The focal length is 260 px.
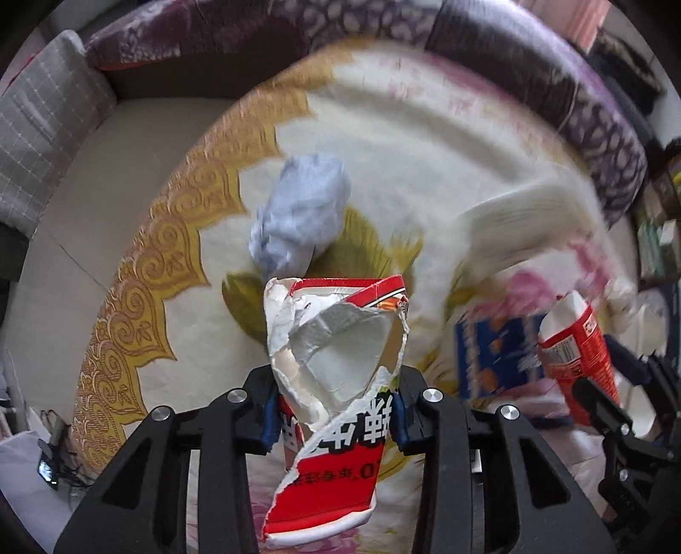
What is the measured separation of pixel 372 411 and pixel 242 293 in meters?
0.13

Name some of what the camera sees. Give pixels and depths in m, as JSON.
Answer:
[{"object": "blue packet", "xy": [494, 358], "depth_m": 0.155}, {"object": "floral blanket", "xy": [426, 149], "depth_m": 0.207}, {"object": "crumpled pale blue paper ball", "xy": [302, 217], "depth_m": 0.136}, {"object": "torn red-and-white noodle cup", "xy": [336, 341], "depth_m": 0.074}]

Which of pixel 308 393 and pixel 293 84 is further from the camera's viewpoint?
pixel 293 84

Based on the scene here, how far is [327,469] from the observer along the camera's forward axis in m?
0.06

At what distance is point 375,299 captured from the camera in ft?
0.27

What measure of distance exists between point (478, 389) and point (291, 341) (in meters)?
0.15

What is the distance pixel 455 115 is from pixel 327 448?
29.4 centimetres

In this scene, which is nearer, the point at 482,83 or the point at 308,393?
the point at 308,393

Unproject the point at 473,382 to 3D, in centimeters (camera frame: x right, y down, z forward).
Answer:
(9.7, 7.0, 15.6)

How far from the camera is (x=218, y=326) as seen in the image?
0.529 ft

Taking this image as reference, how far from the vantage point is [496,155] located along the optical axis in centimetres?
20.8

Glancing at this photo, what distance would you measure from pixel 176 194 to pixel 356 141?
0.16 m

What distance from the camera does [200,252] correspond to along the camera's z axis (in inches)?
6.84

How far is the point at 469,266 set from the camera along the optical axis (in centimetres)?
18.1

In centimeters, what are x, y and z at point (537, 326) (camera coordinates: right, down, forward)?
(15.5, 3.4, 15.5)

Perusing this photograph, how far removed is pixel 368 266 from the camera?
0.18 meters

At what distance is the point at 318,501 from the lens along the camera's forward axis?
6.3 centimetres

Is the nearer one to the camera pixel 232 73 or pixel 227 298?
pixel 227 298
